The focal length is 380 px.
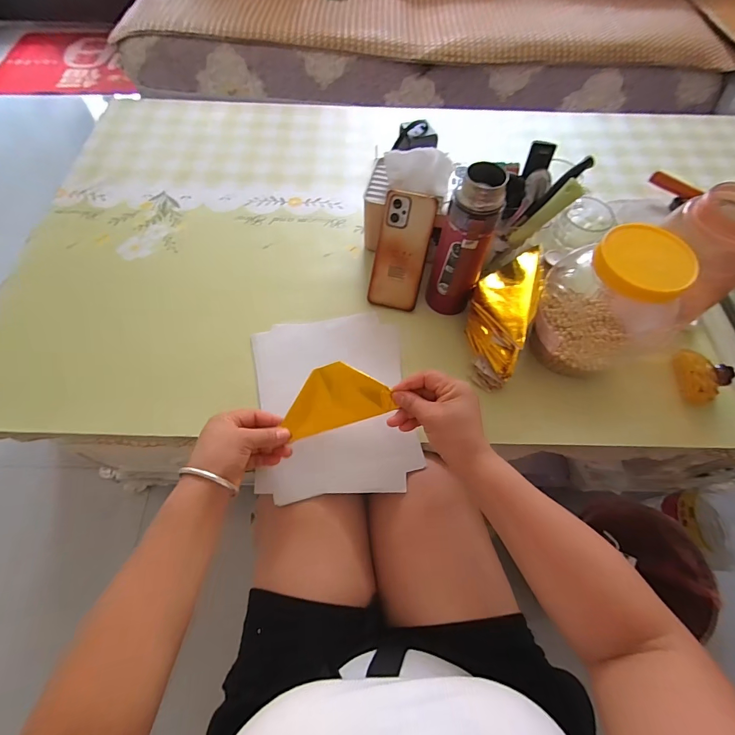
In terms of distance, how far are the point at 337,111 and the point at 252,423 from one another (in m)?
0.77

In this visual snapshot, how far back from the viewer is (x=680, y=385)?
519mm

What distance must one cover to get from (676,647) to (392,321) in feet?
1.49

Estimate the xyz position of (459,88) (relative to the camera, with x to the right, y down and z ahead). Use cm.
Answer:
(28.9, -87.4, 119.2)

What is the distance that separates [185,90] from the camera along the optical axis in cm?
120.3

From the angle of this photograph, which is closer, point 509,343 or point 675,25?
point 509,343

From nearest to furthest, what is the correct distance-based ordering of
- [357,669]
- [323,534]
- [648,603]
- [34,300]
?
1. [648,603]
2. [357,669]
3. [323,534]
4. [34,300]

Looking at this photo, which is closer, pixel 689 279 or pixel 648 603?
pixel 648 603

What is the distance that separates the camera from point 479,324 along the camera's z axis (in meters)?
0.53

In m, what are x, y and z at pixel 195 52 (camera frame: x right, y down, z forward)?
(-0.516, -0.945, 1.140)

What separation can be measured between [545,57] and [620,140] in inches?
21.21

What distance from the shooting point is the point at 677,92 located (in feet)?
3.90

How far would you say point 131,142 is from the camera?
79.0cm

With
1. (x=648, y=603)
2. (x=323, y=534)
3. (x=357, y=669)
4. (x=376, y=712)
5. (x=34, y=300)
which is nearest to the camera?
(x=376, y=712)

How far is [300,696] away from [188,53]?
1.54 metres

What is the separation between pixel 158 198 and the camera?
0.70m

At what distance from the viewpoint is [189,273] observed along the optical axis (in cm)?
63.8

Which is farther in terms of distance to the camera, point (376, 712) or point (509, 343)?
point (509, 343)

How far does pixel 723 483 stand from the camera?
0.76 metres

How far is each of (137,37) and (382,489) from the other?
4.828 ft

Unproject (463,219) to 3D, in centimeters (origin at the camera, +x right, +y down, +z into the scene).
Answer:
(11.3, -17.4, 44.6)

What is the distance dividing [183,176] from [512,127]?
2.402 ft

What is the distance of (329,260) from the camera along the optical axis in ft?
2.12
